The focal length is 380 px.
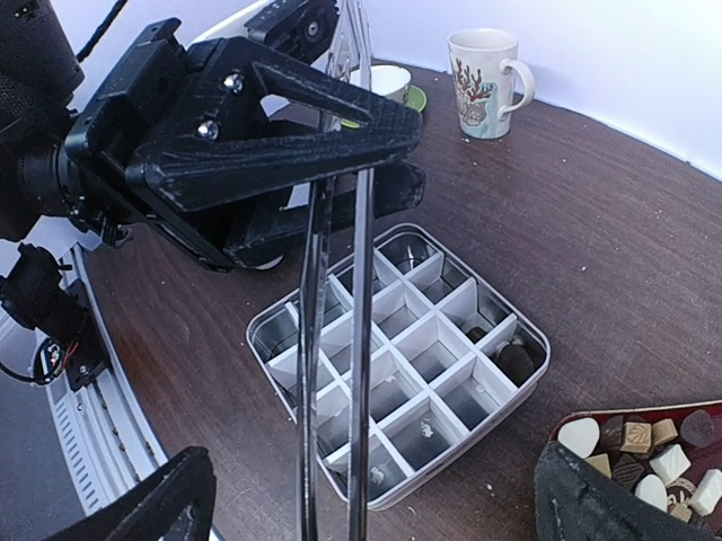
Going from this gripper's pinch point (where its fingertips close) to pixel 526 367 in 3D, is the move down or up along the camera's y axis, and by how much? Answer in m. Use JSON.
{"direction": "down", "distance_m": 0.023}

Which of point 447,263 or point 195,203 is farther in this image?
point 447,263

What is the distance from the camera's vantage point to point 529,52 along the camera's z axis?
0.525 m

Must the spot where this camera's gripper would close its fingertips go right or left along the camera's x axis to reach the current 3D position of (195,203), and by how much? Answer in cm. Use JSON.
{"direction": "left", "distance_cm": 5.3}

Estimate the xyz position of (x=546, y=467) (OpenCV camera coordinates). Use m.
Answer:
(0.048, 0.053, 0.084)

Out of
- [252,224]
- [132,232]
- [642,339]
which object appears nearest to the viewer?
[252,224]

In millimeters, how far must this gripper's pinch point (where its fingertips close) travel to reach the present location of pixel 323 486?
217

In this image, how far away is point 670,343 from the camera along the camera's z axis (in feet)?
0.900

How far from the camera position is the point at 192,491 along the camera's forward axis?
0.081 meters

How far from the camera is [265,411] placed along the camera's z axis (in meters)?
0.319

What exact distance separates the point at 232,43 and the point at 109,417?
40.7 cm

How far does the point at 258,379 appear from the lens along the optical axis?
13.42 inches

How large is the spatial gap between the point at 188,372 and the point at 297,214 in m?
0.300

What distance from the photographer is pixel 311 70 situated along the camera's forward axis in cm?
12.3

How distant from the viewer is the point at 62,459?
304 mm

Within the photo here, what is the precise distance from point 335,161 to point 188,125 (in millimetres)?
48

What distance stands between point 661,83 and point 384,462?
1.941ft

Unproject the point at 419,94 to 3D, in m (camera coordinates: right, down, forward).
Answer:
(0.086, -0.282, 0.576)

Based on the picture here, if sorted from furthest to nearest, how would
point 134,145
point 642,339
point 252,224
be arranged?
point 642,339, point 252,224, point 134,145

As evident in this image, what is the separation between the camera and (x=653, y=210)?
37.0 centimetres

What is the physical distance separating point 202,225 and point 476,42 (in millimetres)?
480

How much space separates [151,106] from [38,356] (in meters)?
0.541

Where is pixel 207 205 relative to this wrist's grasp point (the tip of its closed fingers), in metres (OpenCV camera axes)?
(-0.050, -0.073, 0.017)

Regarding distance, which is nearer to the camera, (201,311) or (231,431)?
(231,431)

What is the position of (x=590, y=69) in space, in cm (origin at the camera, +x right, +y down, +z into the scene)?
(34.6, -30.6, 46.5)

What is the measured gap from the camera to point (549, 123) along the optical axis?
503 mm

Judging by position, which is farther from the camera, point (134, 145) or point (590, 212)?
point (590, 212)
